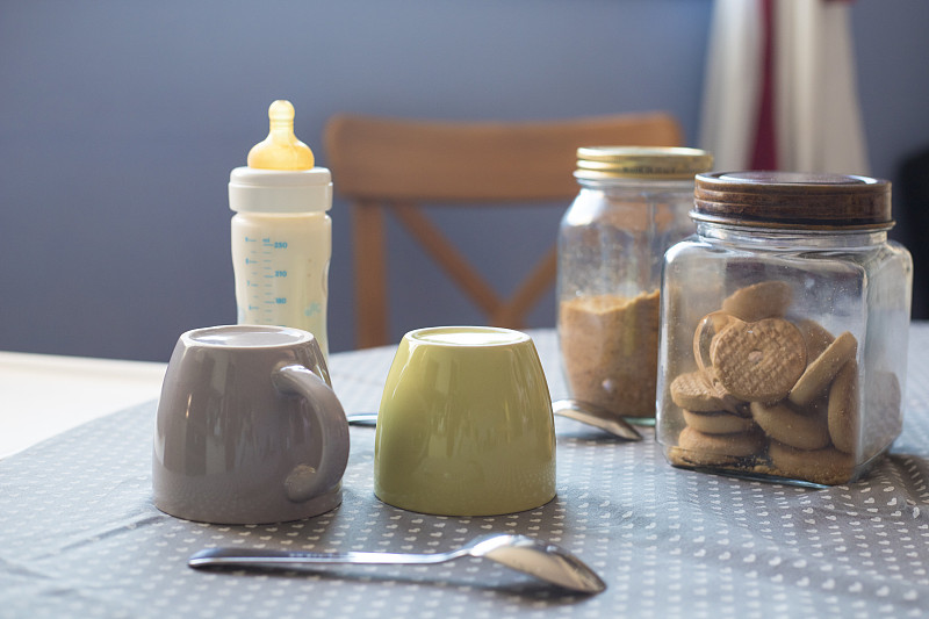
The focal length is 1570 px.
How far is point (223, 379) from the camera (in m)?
0.723
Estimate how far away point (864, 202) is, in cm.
78.7
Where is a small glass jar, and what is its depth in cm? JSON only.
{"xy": [785, 328], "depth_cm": 80.0}
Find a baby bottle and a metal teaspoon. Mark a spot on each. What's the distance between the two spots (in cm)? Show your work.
Baby bottle: at (282, 231), depth ~ 84.3 cm
Metal teaspoon: at (480, 547), depth ~ 68.2 cm
Difference in the image plane ~ 17.8 cm
Depth difference = 84.3 - 68.2 = 16.1 cm
Distance = sqrt(difference in the image plane**2 + depth difference**2) = sqrt(17.8**2 + 16.1**2) = 24.0 cm
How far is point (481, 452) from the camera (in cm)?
74.2
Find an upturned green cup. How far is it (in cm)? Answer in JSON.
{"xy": [465, 424], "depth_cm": 74.1}
